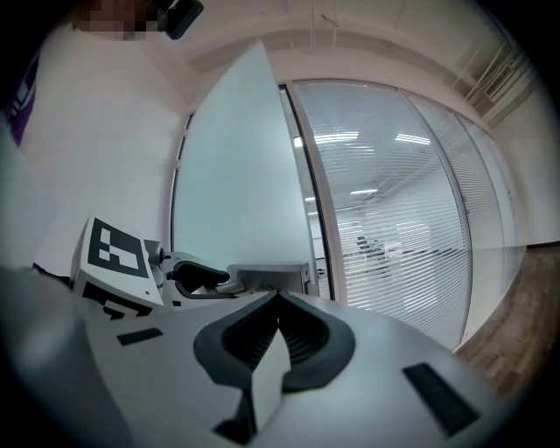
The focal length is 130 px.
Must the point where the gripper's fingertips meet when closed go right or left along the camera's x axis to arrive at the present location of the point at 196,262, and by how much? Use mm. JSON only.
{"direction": "left", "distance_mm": 119}

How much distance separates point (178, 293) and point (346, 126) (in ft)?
3.302

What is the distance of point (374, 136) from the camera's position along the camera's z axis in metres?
0.620

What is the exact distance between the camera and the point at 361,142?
62.4 cm

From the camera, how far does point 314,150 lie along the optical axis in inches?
25.13

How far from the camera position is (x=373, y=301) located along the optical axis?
50.8cm

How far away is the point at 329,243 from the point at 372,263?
0.797ft

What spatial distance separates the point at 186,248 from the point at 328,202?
797mm

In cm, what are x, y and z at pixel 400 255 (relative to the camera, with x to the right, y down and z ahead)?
(60.3, 15.7, 52.1)

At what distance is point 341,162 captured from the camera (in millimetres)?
623

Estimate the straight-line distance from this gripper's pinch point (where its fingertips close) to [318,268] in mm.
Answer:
516

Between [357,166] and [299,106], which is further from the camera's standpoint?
[299,106]

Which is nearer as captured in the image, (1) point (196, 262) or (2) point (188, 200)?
(1) point (196, 262)

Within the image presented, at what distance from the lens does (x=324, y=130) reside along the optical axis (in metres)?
0.666

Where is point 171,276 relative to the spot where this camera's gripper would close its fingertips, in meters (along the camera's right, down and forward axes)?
(-0.127, 0.011, 0.025)

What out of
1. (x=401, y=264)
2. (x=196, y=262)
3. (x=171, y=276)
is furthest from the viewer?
(x=401, y=264)

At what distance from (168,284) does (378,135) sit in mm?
1088

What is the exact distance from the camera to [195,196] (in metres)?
0.719

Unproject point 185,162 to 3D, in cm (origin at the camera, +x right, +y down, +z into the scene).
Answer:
(-68.0, -45.1, 78.8)

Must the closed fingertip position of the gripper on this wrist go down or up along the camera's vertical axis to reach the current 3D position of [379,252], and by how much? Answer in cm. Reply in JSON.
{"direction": "down", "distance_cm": 8.0}

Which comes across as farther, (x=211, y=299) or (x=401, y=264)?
(x=401, y=264)

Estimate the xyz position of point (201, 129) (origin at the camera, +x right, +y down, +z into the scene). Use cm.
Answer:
(-62.8, -76.0, 83.7)

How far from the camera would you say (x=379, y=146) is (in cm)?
60.7

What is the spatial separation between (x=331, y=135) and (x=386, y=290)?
0.881 m

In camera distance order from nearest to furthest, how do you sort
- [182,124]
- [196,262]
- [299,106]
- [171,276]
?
1. [171,276]
2. [196,262]
3. [299,106]
4. [182,124]

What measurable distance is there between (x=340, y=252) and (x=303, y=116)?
2.707 ft

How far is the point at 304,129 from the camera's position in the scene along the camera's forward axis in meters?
0.676
